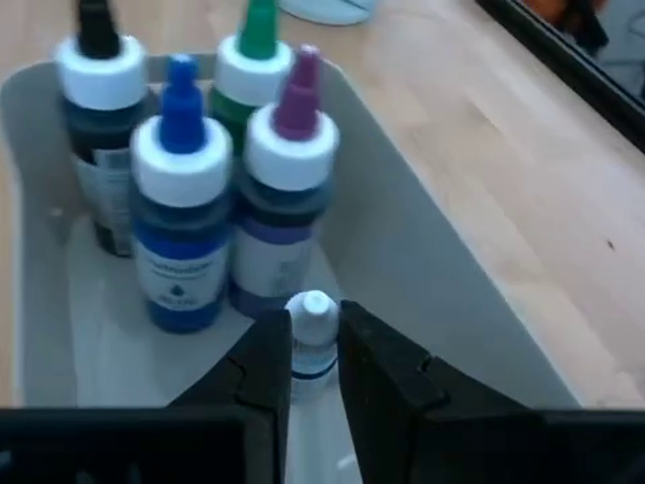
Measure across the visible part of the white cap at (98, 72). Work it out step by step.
True span ≈ 2.7 cm
Opposite edges: (60, 74), (146, 71)
Span in pixels = sqrt((146 - 60)^2 + (74 - 71)^2) = 86 px
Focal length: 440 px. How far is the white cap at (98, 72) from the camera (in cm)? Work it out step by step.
Distance = focal length * true span / span in pixels = 440 * 2.7 / 86 = 13.8 cm
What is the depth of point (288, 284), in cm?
17.6
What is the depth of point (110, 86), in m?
0.143
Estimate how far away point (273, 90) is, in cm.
15.3
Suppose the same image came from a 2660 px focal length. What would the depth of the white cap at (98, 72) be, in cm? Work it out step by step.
Distance = focal length * true span / span in pixels = 2660 * 2.7 / 86 = 83.5 cm
